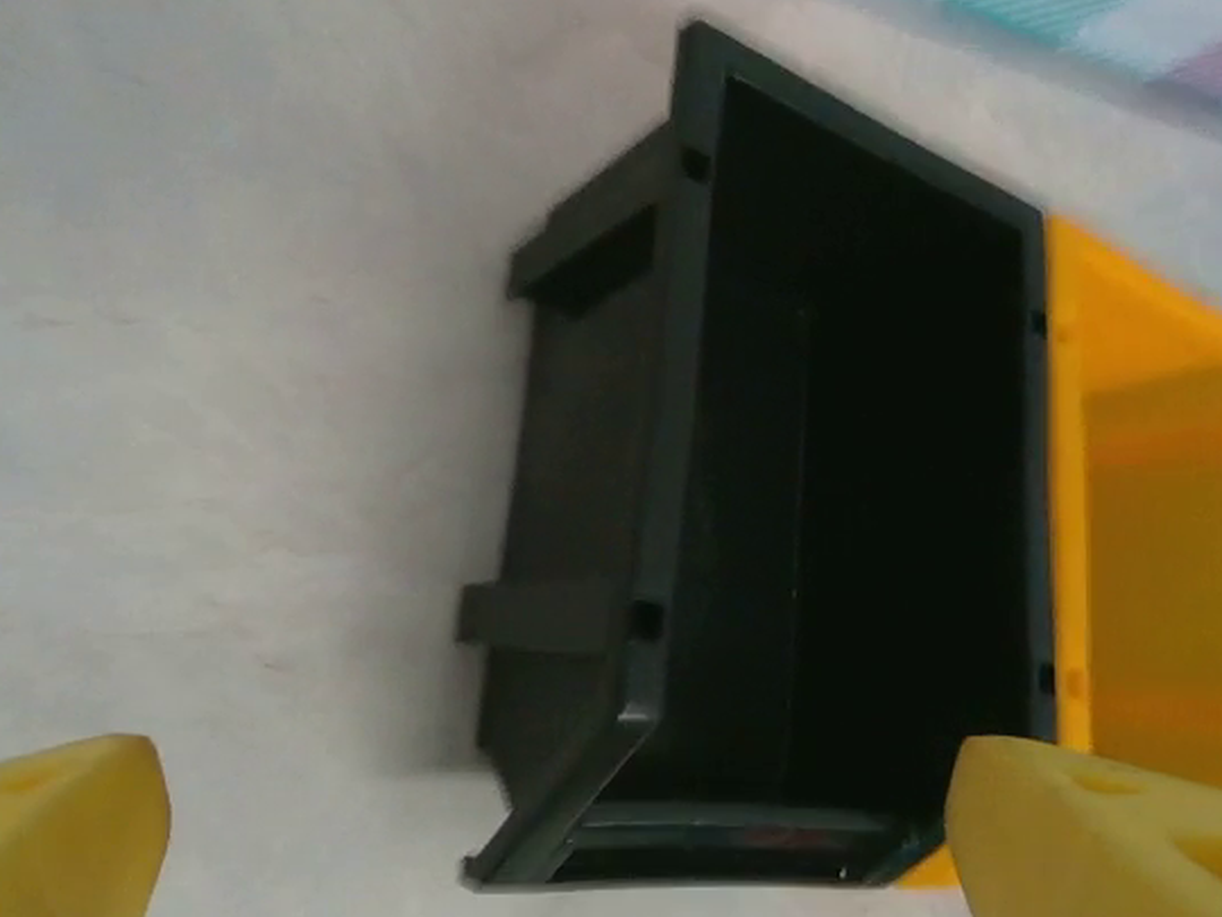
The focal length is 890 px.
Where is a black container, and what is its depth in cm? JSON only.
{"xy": [772, 592], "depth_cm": 25.7}
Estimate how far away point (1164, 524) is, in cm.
29.5
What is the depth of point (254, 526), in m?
0.20
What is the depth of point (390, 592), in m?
0.21
